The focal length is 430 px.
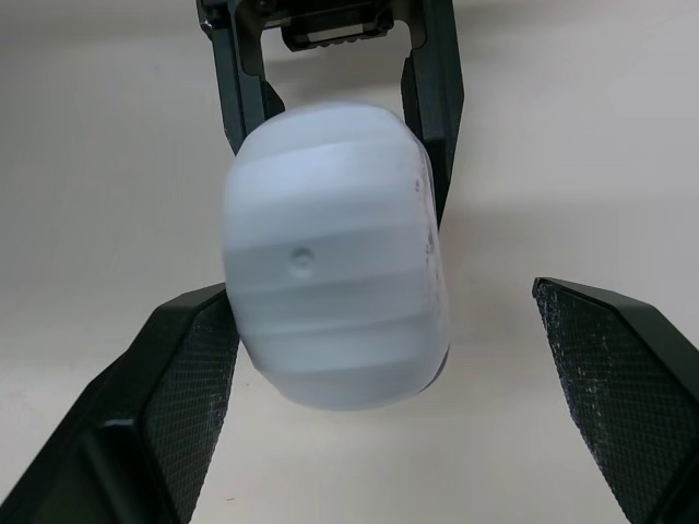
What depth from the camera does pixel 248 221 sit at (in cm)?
8.6

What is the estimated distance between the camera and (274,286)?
0.283 feet

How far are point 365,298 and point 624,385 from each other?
0.047 m

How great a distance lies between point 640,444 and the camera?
67 millimetres

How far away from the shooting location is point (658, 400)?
0.206ft

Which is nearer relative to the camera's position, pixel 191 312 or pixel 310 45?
pixel 191 312

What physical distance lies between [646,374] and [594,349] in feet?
0.043

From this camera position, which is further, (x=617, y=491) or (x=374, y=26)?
(x=374, y=26)

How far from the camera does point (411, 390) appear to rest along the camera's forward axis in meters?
0.094

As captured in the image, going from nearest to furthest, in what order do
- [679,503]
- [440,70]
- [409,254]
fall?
[679,503] → [409,254] → [440,70]

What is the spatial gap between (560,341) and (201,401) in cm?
7.4

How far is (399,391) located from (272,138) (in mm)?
61

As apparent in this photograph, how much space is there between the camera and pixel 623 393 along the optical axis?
2.77 inches

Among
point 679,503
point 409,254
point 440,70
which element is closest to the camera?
point 679,503

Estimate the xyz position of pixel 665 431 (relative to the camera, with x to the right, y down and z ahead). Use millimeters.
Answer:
(46, 25, 62)

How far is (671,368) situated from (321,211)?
62 mm

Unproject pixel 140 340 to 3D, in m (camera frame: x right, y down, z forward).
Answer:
(-0.033, 0.012, 0.067)

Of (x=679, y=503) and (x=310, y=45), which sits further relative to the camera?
(x=310, y=45)

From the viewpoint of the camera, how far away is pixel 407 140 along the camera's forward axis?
9.1 cm

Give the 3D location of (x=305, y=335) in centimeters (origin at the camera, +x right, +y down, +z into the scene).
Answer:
(-1.0, 1.5, 8.7)

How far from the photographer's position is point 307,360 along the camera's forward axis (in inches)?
3.47

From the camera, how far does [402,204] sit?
8.5 centimetres
